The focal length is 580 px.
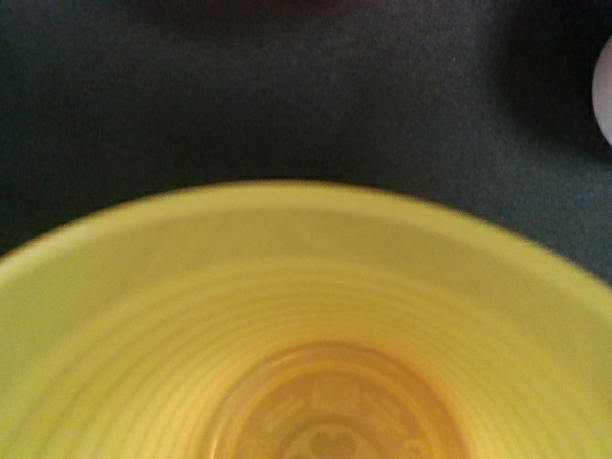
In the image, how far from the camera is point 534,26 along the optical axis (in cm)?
18.5

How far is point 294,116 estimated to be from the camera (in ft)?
0.612

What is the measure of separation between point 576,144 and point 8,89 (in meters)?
0.181

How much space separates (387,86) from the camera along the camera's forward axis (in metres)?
0.186

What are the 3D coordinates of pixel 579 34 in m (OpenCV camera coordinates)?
(0.085, -0.062, 0.185)

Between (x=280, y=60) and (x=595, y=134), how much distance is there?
0.102 metres

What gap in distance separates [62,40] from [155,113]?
0.037m

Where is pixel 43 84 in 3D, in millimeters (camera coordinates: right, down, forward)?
(-84, -47, 187)

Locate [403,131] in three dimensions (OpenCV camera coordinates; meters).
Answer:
(0.031, -0.032, 0.186)

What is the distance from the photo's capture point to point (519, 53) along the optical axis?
0.185m

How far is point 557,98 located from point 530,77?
0.036 ft

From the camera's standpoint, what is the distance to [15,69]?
187 mm

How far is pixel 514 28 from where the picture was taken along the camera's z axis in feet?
0.607

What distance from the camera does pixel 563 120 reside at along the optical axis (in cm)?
18.5

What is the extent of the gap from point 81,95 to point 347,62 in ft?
0.280

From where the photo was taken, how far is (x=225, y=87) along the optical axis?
187mm

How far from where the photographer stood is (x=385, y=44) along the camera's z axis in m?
0.185
